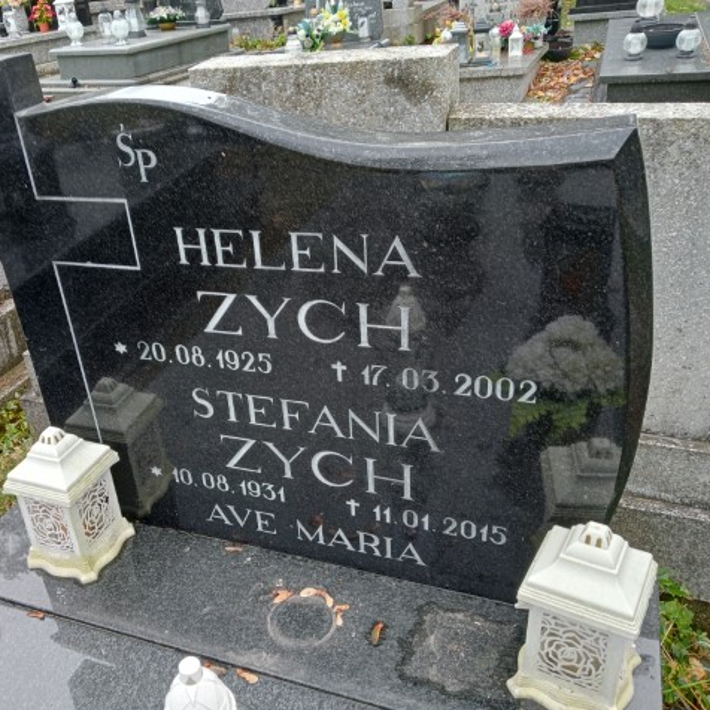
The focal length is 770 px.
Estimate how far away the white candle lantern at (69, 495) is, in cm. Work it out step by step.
Edge pixels: (60, 428), (60, 578)
Real size ≈ 20.9 cm
Size in the image = 578 - 428 = 150 px
Distance from the camera = focal length * real size / size in the image = 770 * 20.9 / 150 = 107.3 cm
